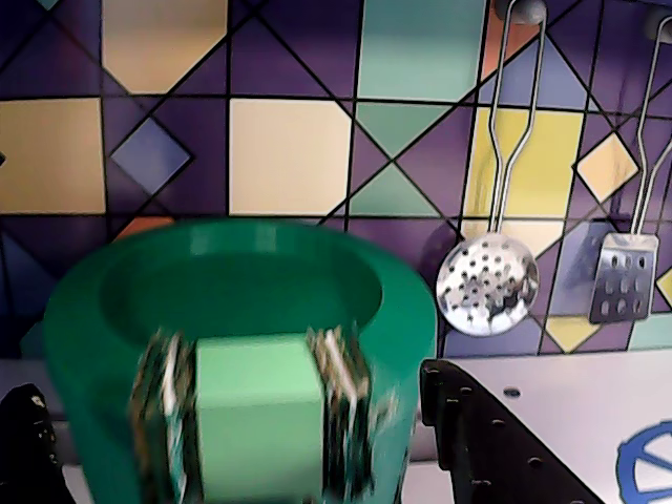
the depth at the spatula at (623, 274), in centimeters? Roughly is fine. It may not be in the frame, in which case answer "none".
39
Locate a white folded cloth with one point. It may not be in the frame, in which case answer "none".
none
